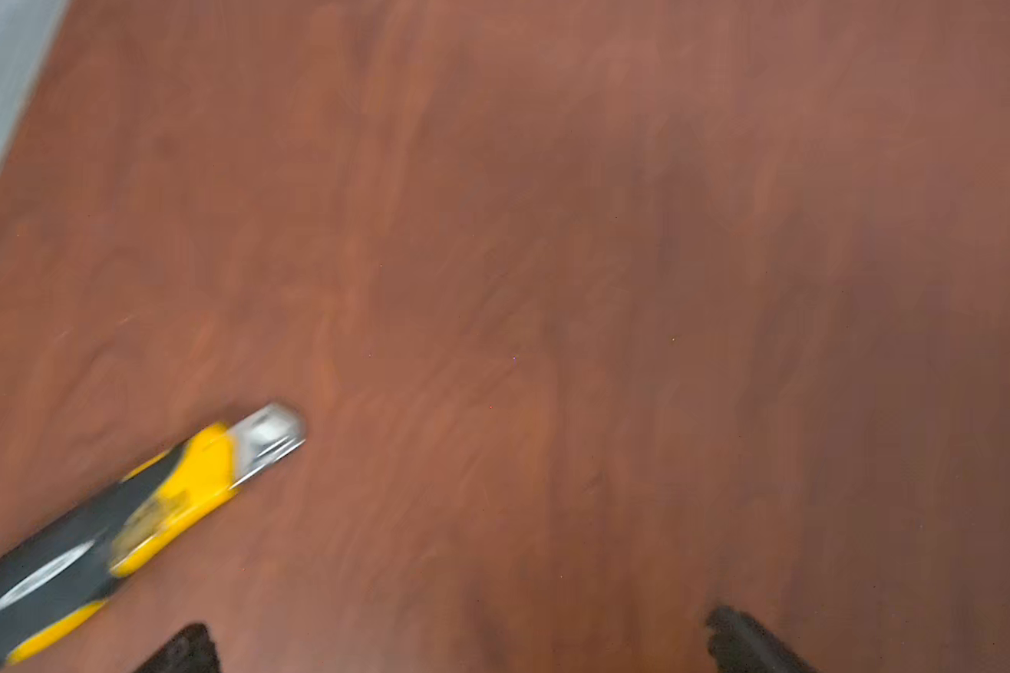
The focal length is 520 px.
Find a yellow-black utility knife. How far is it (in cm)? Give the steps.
Position in the image: (56, 579)
Opposite edges: (73, 509), (122, 580)
Size in pixels = √((122 − 73)² + (580 − 509)²) = 86 px
True size ≈ 3.2 cm
Distance = focal length × true size ÷ size in pixels = 520 × 3.2 ÷ 86 = 19.3 cm
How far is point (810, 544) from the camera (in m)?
0.199
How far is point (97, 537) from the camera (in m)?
0.196
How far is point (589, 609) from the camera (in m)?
0.200
